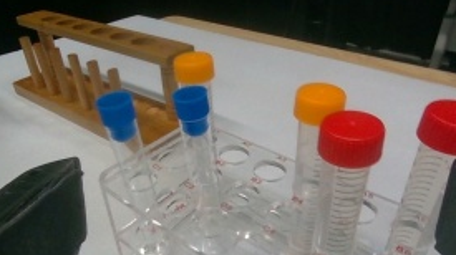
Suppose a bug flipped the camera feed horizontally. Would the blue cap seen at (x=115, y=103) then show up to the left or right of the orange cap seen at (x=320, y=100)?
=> Right
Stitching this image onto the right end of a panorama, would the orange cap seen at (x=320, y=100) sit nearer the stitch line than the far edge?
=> No
